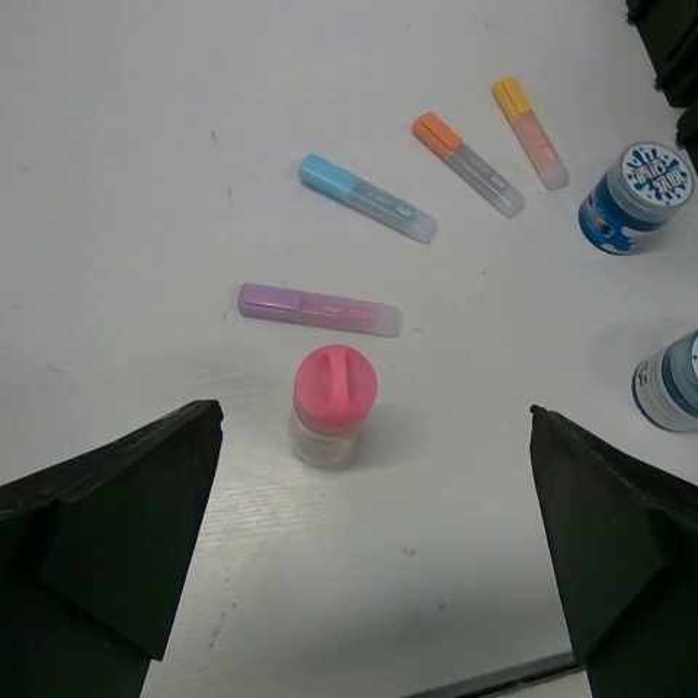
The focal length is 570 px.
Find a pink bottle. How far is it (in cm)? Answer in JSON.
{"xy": [335, 378], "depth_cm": 27.5}
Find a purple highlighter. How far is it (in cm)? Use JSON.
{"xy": [277, 304], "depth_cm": 40.8}
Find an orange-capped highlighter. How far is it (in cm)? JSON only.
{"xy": [432, 131], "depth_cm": 48.6}
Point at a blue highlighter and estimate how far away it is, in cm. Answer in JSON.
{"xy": [323, 175], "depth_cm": 45.1}
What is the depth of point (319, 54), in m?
0.512
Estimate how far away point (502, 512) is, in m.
0.399
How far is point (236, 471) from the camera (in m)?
0.380
